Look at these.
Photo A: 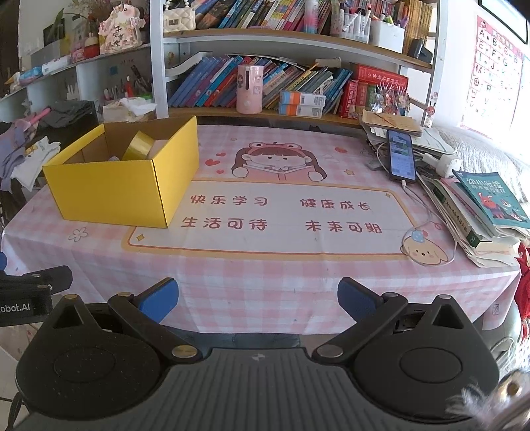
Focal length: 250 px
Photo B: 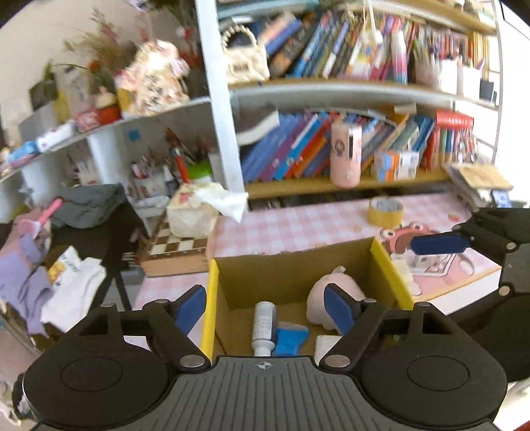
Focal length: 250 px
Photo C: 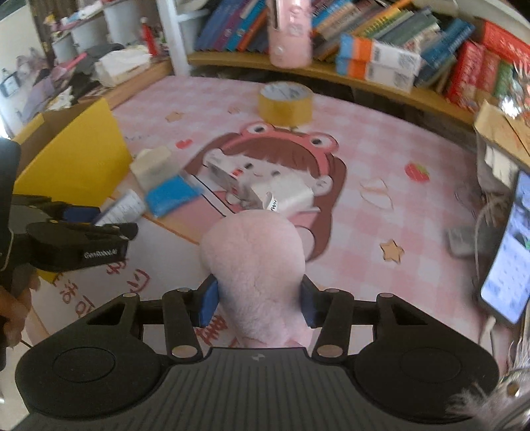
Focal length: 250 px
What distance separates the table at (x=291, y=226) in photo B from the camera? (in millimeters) 583 millimeters
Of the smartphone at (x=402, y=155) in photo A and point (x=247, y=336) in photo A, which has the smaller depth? point (x=247, y=336) in photo A
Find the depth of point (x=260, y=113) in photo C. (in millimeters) 367 millimeters
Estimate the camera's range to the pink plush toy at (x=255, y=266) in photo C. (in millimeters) 116 millimeters
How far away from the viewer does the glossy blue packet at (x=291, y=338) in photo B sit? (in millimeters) 326 millimeters
